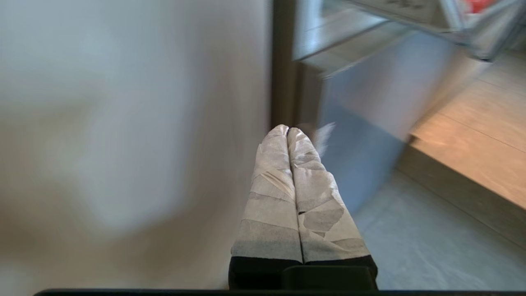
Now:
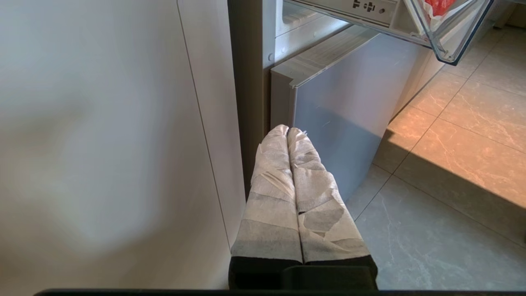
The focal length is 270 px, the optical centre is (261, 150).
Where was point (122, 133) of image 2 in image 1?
[165, 109]
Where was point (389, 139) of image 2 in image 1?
[412, 145]
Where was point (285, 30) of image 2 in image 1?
[318, 24]
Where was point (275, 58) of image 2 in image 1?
[308, 50]
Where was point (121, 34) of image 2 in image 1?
[174, 17]
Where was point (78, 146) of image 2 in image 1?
[128, 117]
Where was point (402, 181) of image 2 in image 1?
[423, 187]
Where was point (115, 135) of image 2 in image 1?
[159, 110]
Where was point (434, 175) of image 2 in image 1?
[458, 184]
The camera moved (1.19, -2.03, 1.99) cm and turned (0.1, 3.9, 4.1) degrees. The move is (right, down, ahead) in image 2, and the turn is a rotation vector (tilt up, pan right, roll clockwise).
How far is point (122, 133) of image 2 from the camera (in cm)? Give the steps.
In image 1: (165, 109)
Lens distortion: small
Corrected for the turn = (165, 109) rotated by (-0.1, -3.9, -4.1) degrees = (141, 116)
Parallax in x = 141 - 122 = 19 px
Pixels from centre = 141 - 261 = -120 px
Depth = (focal length * move right - pixels from centre * move ahead) / parallax = (270 * 1.19 - (-120) * 1.99) / 19 = (321.3 - (-238.8)) / 19 = 560.1 / 19 = 29.5 cm
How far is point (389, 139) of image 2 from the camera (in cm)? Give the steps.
In image 1: (412, 145)
Lens distortion: small
Corrected for the turn = (412, 145) rotated by (-0.1, -3.9, -4.1) degrees = (388, 136)
Parallax in y = 136 - 139 = -3 px, too small to triangulate
Depth by eye ≈ 140.7 cm
